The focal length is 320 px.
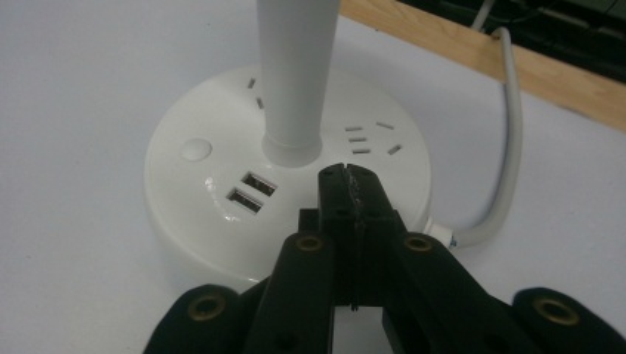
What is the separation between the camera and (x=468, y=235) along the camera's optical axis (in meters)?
0.13

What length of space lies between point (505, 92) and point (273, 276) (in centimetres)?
21.3

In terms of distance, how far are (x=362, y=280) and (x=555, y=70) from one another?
298 millimetres

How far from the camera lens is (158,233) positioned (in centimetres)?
11.0

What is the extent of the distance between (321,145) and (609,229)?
0.488ft

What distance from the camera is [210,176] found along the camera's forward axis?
119mm

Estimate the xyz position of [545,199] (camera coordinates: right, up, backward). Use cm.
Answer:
(11.9, -1.2, -16.3)

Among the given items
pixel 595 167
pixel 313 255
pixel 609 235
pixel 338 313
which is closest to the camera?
pixel 313 255

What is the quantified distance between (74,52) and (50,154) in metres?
0.09

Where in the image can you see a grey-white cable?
[514, 148]

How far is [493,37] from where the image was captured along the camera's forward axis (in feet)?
0.96

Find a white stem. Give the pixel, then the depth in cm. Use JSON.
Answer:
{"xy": [296, 75], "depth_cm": 9.4}

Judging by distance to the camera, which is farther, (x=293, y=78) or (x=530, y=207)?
(x=530, y=207)

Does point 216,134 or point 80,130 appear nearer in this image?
point 216,134

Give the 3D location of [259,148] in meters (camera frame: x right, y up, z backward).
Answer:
(-0.021, 0.011, -0.128)

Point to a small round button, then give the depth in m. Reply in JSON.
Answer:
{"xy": [197, 148], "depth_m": 0.127}

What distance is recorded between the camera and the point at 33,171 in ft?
0.49

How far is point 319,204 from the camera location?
0.09m

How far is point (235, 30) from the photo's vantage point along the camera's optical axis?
23.0cm

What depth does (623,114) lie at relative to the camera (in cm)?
24.3
